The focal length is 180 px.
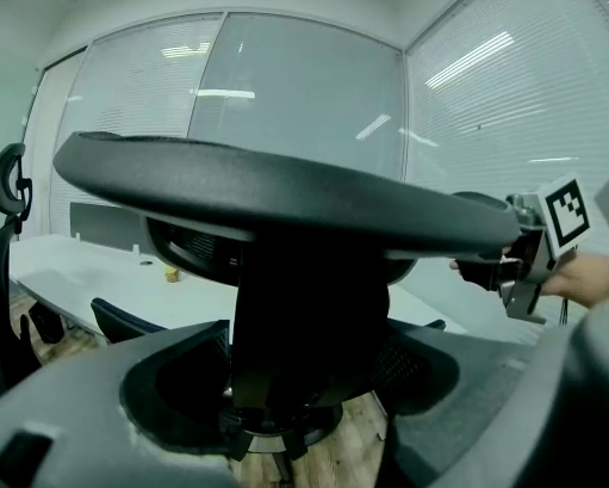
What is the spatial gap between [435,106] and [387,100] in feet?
1.030

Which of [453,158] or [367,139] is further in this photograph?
[367,139]

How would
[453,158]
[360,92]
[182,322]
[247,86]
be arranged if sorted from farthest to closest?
[360,92]
[247,86]
[453,158]
[182,322]

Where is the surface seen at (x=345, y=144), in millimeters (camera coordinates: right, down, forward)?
(228, -546, 904)

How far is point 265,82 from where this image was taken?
0.763m

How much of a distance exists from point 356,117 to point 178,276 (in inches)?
48.03

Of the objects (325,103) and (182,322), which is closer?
(182,322)

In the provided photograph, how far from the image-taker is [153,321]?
15.47 inches

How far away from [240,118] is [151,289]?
89.4cm

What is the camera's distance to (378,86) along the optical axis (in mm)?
862

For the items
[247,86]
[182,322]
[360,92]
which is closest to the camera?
[182,322]

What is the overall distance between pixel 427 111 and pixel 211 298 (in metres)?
1.403

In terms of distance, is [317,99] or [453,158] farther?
[317,99]

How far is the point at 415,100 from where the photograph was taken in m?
0.830

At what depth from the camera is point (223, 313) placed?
521 millimetres

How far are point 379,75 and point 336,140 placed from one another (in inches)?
23.84

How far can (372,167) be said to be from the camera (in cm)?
95.5

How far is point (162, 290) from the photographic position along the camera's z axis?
0.552 meters

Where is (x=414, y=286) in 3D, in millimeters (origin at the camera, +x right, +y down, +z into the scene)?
(580, 232, 866)

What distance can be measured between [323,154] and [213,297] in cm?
85.5

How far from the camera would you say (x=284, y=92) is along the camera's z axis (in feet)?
2.598

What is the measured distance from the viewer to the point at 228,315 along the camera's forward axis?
0.514 m

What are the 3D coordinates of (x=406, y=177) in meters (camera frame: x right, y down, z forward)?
(0.624, -0.399, 0.969)
